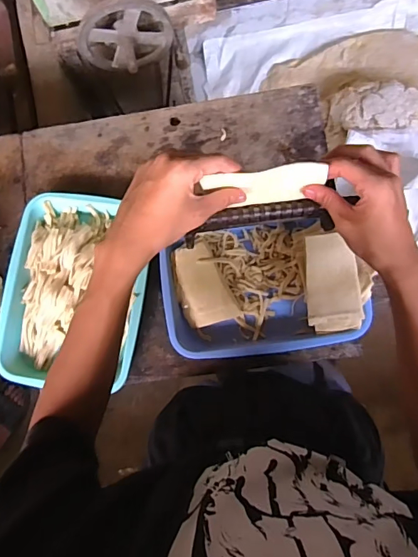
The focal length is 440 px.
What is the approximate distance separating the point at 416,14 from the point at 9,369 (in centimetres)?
184.2

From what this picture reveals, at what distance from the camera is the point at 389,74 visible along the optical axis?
1614mm

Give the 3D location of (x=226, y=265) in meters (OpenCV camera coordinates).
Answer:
(0.028, -0.022, 0.721)

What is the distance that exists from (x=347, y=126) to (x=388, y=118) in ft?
0.407

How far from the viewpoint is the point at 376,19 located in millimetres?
1681

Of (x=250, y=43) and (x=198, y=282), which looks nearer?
(x=198, y=282)

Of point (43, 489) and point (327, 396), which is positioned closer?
point (43, 489)

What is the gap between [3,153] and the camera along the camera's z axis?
0.795 m

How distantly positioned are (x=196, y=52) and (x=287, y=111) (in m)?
1.044

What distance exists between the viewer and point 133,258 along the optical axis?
410mm

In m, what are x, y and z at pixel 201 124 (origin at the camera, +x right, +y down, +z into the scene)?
(-0.013, -0.268, 0.778)

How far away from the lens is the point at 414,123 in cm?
142.5

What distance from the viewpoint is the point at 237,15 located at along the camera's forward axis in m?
1.575

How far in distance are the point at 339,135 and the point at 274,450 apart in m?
1.238

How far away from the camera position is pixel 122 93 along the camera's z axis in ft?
3.882

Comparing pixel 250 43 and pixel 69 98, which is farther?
pixel 250 43

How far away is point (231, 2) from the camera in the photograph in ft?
5.048

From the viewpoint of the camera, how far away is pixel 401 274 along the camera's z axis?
442 mm

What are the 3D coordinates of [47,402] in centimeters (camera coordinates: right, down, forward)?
(-15.6, 11.9, 42.4)

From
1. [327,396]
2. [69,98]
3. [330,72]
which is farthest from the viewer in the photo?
[330,72]

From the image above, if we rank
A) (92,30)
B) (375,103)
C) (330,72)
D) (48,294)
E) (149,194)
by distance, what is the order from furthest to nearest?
(330,72) > (375,103) > (92,30) > (48,294) > (149,194)

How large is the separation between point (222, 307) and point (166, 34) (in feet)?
2.127

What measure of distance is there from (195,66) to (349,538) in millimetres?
1676
